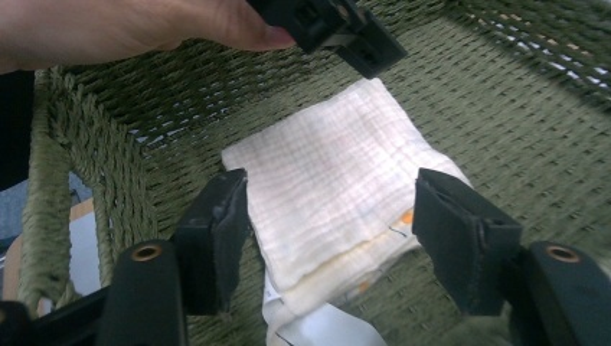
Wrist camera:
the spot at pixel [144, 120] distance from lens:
27.3 centimeters
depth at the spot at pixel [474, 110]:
27.2 centimeters
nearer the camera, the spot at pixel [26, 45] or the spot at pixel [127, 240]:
the spot at pixel [26, 45]
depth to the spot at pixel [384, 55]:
15.5 centimeters
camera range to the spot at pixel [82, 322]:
6.1 centimeters
